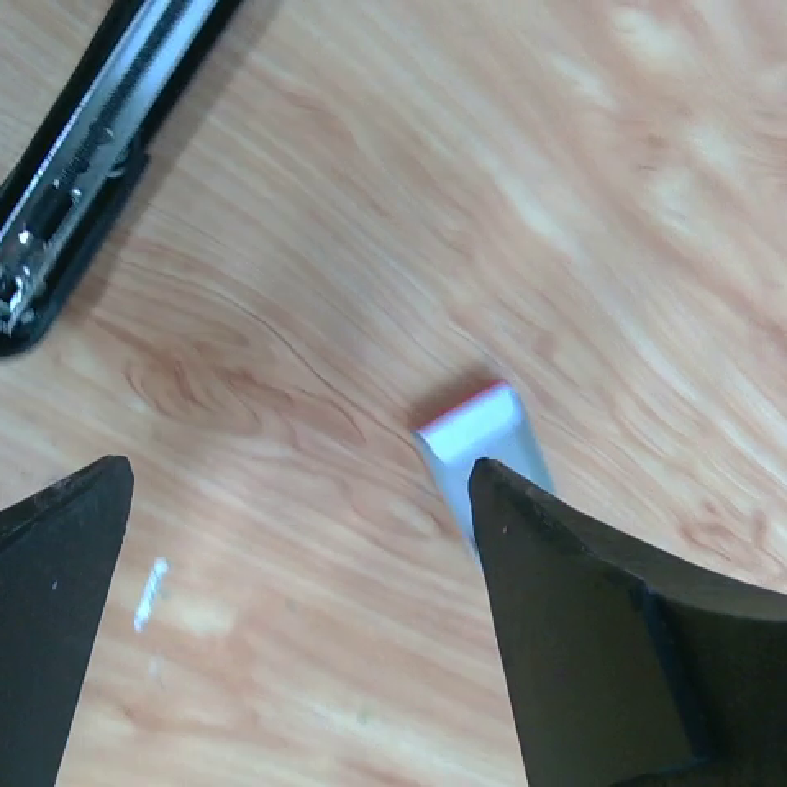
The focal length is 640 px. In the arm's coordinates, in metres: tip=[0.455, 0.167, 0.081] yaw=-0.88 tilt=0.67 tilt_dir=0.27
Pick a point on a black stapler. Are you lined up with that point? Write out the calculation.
Black stapler: pixel (5, 282)
Spot straight below the gripper: (246, 402)
Gap right in the picture ≈ -0.062 m
Gap up in the picture ≈ 0.042 m
Picture right, in the arm's axes = (cos(yaw), sin(yaw)) = (cos(-0.88), sin(-0.88)) = (0.637, -0.771)
Picture up, in the arm's axes = (-sin(yaw), cos(yaw)) = (0.771, 0.637)
Move = gap right * picture right + gap up * picture up = -0.062 * (0.637, -0.771) + 0.042 * (0.771, 0.637) = (-0.007, 0.075) m
New position = tip + move = (0.455, 0.167) + (-0.007, 0.075) = (0.448, 0.242) m
Distance to move = sqrt((-0.007)^2 + 0.075^2) = 0.075 m
Lined up (within 0.02 m)? 0.075 >= 0.02, so no
